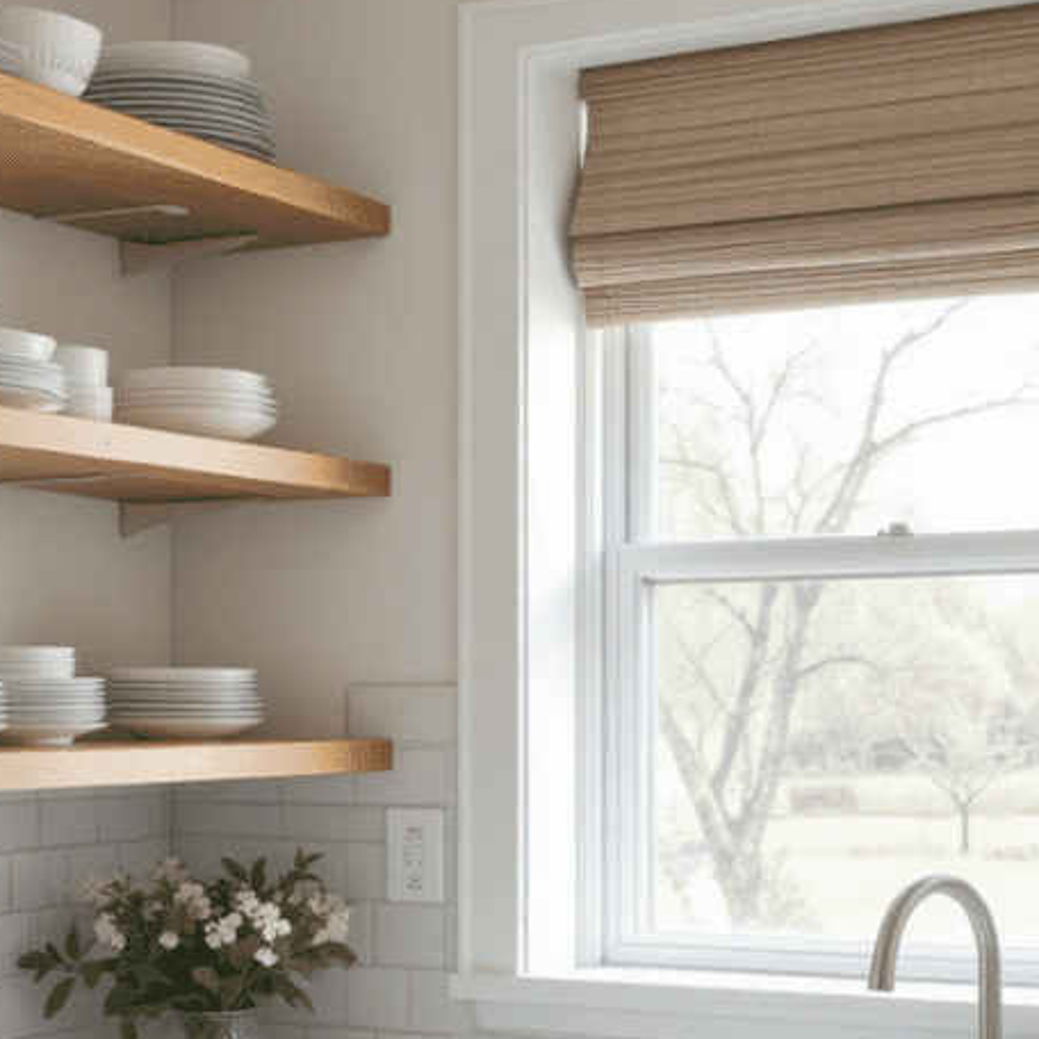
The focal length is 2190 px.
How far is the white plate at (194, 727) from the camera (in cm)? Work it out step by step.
Edge pixels: (107, 728), (260, 725)
Actual size ≈ 20.1 cm
Apparent size = √((260 - 107)² + (728 - 725)²) = 153 px
Depth = focal length · actual size / apparent size = 2190 · 20.1 / 153 = 287.7 cm
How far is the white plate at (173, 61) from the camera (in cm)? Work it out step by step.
Edge pixels: (99, 56), (250, 61)
Actual size ≈ 19.7 cm
Apparent size = √((250 - 99)² + (61 - 56)²) = 151 px
Depth = focal length · actual size / apparent size = 2190 · 19.7 / 151 = 285.7 cm
